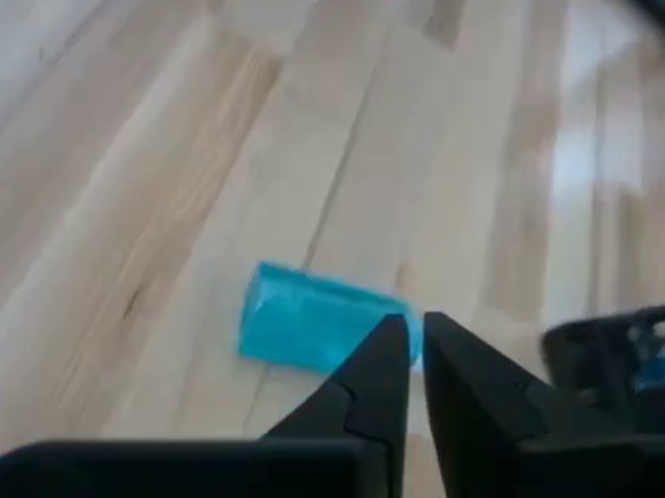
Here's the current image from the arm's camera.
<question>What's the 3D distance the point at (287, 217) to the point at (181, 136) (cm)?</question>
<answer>5.5</answer>
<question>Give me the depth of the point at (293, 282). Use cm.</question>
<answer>19.6</answer>
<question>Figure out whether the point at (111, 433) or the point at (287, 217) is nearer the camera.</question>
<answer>point at (111, 433)</answer>
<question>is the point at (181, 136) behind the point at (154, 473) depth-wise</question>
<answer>yes</answer>
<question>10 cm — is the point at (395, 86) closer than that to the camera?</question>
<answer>no</answer>
